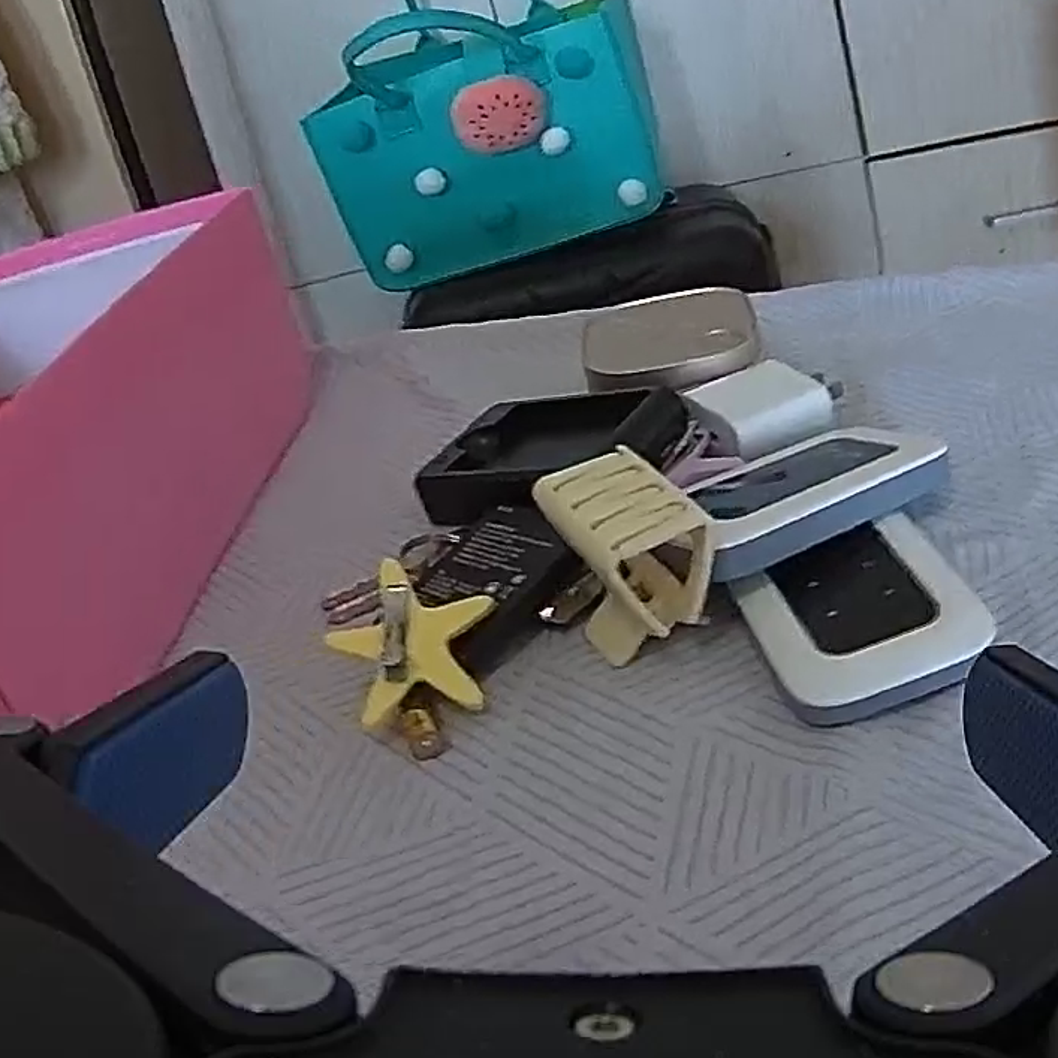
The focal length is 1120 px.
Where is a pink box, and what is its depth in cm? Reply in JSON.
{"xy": [36, 578], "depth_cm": 30.4}
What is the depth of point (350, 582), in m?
0.386
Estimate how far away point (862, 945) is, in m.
0.208
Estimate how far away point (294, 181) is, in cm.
120.6
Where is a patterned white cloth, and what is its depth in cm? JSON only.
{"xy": [618, 822], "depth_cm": 25.8}
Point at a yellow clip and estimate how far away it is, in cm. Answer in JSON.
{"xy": [618, 511], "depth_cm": 30.2}
